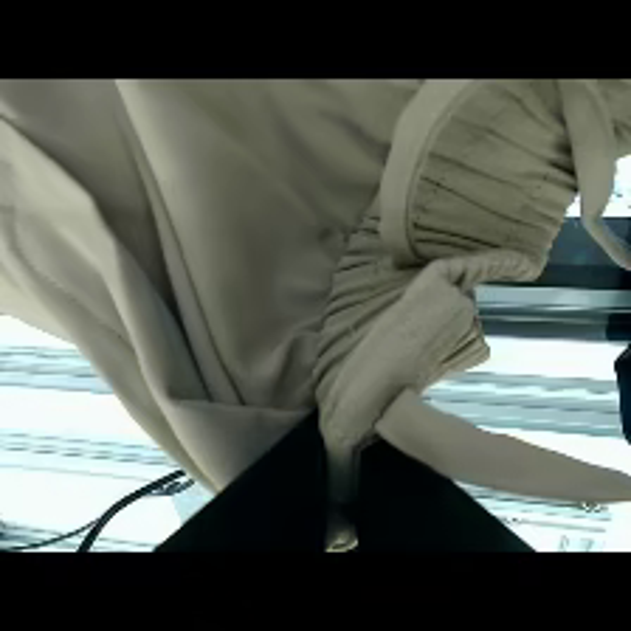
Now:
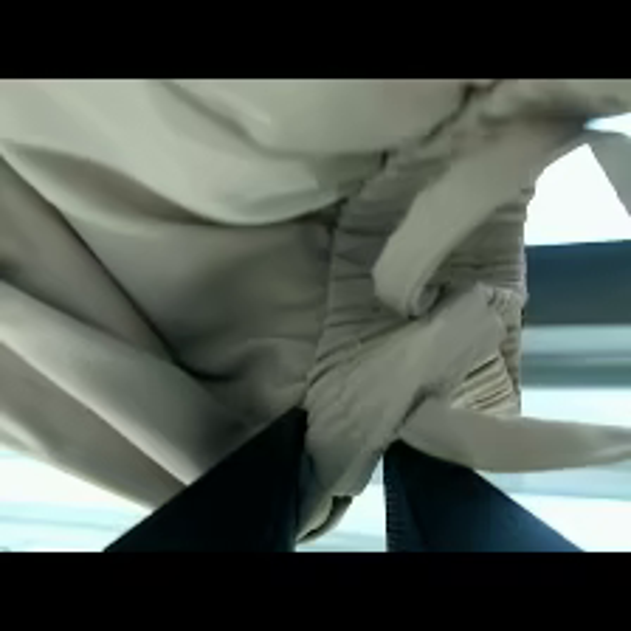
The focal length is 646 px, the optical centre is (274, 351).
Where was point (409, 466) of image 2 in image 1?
on the gripper
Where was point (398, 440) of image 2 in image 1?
on the gripper
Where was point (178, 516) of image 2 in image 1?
on the gripper
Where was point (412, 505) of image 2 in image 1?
on the gripper
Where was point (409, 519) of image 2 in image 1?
on the gripper
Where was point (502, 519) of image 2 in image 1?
on the gripper
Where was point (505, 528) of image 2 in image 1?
on the gripper
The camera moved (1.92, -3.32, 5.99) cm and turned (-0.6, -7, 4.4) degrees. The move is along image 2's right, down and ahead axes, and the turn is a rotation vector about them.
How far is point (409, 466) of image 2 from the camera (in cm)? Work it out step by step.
In image 1: it moves with the camera, so can't triangulate
Depth by eye ≈ 13.1 cm
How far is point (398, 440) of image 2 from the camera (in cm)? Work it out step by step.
In image 1: it moves with the camera, so can't triangulate
Depth by eye ≈ 14.1 cm
